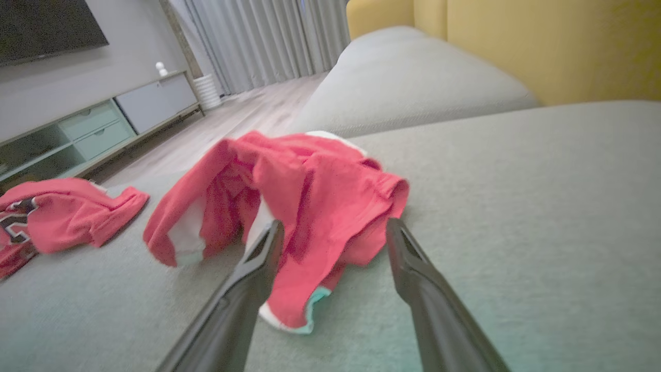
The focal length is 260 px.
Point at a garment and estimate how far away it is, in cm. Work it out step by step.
Position in the image: (297, 177)
Edges: (192, 168), (364, 264)
Size in the image = √((364 - 192)² + (264 - 168)²) = 197 px
Actual size ≈ 13.2 cm
Distance from the camera = focal length · actual size / size in the image = 260 · 13.2 / 197 = 17.4 cm
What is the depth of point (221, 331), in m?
0.070
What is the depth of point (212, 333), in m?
0.068
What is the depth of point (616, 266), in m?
0.141
